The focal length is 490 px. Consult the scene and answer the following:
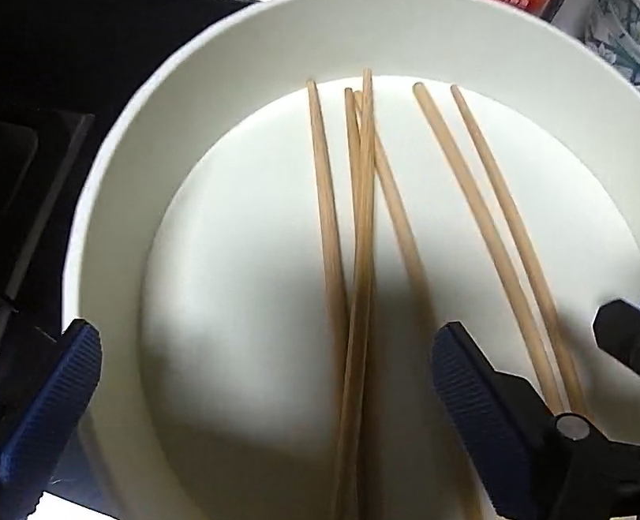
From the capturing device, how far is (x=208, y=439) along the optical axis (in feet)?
0.547

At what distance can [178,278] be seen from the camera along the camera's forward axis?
0.187m

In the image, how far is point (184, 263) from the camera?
0.190 meters

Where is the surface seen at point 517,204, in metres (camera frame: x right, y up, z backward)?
(0.102, 0.026, -0.234)

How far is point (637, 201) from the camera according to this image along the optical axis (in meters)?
0.233

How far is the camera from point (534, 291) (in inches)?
8.46

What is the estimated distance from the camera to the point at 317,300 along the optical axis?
0.195 meters

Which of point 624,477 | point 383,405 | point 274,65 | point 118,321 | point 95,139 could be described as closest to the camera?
point 624,477

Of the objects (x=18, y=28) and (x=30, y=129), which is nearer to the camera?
(x=30, y=129)

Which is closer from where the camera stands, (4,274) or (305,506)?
(305,506)

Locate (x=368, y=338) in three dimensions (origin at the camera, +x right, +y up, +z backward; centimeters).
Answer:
(2.0, -3.2, -19.3)

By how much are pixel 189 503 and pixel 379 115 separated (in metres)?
0.196

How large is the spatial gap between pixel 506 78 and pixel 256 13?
0.482ft

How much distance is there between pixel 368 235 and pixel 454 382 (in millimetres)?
110

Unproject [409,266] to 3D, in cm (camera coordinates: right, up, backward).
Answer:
(3.8, -0.3, -20.7)

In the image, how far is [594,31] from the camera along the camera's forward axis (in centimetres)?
29.6

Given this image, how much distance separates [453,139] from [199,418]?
7.02 inches

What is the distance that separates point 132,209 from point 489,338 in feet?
0.512

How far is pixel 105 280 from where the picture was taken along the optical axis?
145 millimetres

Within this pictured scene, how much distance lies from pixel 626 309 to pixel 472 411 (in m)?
0.083

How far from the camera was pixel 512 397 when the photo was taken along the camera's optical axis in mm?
88

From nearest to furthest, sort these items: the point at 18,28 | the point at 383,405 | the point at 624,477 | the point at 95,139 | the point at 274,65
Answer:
the point at 624,477
the point at 383,405
the point at 274,65
the point at 95,139
the point at 18,28

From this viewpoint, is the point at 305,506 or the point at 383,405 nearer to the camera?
the point at 305,506
